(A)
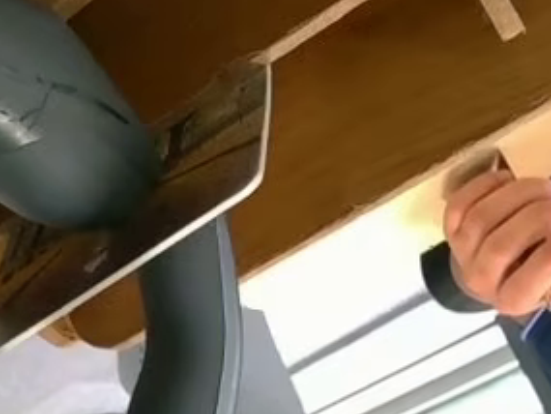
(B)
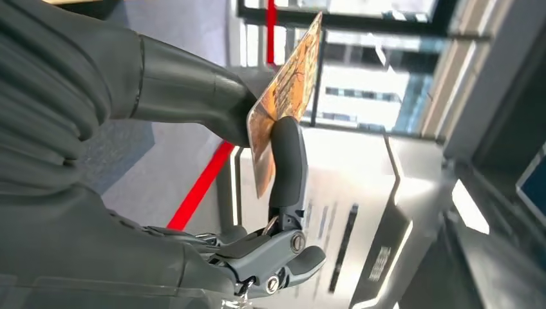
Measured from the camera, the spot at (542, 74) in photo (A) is 5.2 inches away.
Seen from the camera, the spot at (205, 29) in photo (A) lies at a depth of 5.2 inches.
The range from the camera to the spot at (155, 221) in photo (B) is 82.7 inches.
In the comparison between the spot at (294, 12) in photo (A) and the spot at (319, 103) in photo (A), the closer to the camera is the spot at (294, 12) in photo (A).
